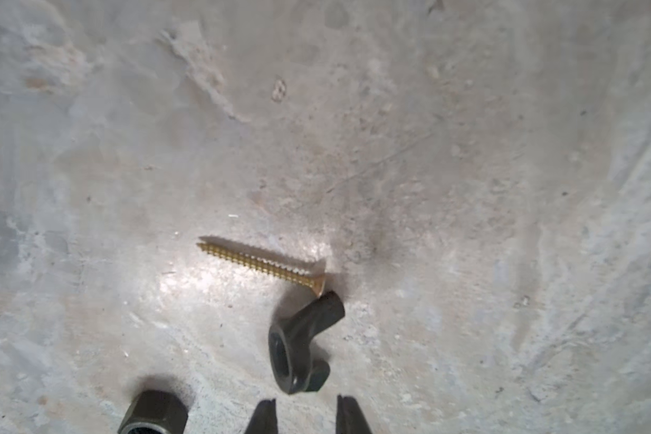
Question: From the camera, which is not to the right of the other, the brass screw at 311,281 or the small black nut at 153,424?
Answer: the small black nut

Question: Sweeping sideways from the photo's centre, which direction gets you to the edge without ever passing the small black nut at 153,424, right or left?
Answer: right

